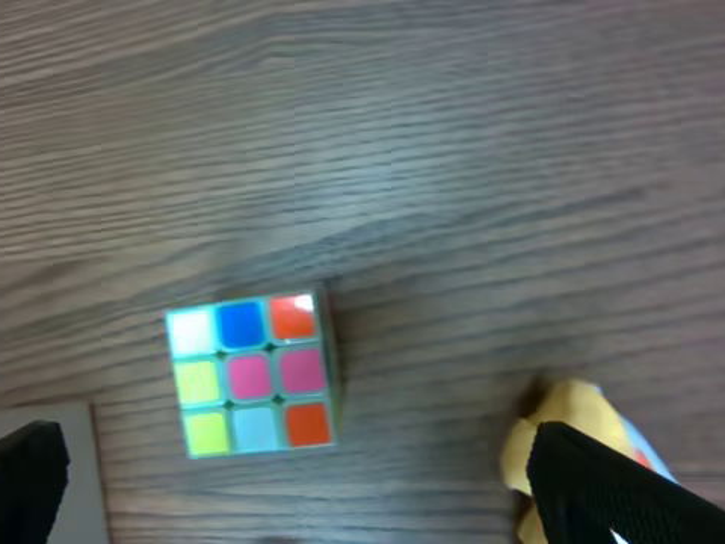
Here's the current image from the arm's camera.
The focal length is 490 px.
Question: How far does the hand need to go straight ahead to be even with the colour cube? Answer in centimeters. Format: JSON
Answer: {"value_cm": 7.7}

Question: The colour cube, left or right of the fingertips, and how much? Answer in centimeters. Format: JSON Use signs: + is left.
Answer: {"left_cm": 1.4}

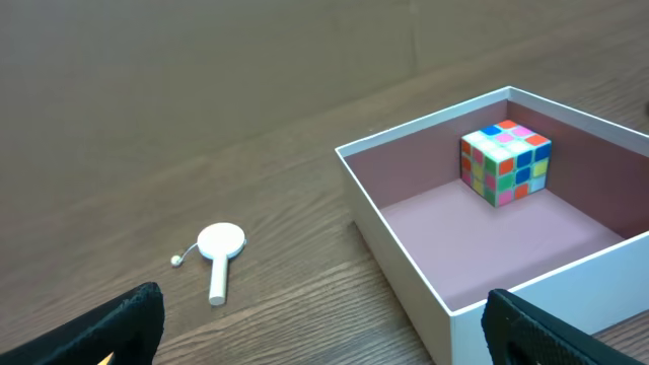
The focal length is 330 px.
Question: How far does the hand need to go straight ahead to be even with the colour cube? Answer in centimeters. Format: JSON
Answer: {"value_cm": 21.3}

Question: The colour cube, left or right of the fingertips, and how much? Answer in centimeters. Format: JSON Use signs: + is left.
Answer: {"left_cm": -16.6}

